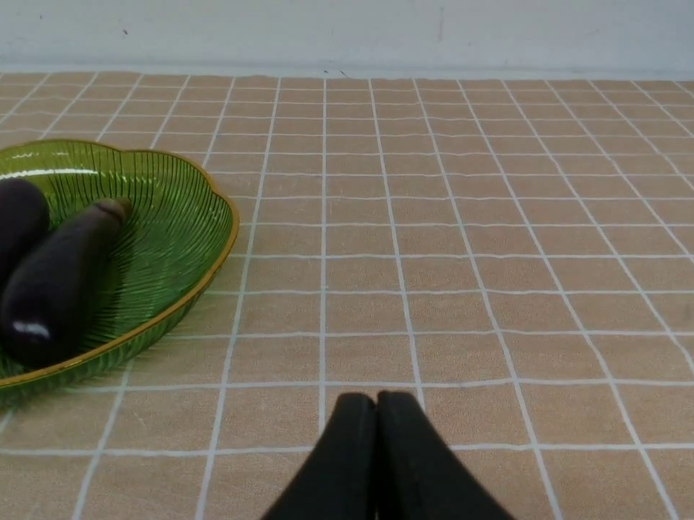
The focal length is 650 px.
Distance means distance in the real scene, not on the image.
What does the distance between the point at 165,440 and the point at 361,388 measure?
95mm

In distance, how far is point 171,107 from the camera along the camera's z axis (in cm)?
63.3

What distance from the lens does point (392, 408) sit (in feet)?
0.353

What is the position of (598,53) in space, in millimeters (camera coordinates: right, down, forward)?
(287, -236, 753)

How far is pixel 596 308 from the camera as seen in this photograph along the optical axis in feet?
1.268

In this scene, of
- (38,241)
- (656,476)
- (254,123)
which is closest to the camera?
(656,476)

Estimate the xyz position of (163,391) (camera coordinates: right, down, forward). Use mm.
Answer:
(-89, 64, 320)

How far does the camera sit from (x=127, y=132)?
580mm

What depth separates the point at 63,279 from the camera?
33.3cm

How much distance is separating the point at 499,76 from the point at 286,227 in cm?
39.2

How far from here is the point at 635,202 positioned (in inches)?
19.65

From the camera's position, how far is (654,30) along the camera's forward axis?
0.740 m

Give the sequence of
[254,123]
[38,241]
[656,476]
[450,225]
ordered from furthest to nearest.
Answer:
[254,123], [450,225], [38,241], [656,476]

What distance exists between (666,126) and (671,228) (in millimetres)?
204

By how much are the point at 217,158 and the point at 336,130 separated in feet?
0.386

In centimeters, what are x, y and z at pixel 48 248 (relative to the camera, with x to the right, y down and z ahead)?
(-15.9, -0.6, 35.3)

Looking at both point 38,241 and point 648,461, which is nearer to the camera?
point 648,461

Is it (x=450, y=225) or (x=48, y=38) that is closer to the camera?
(x=450, y=225)

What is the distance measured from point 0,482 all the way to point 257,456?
0.106 meters

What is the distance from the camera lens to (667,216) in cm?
48.3

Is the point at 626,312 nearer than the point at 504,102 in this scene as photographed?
Yes

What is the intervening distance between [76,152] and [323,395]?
254 mm

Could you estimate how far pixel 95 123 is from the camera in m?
0.597
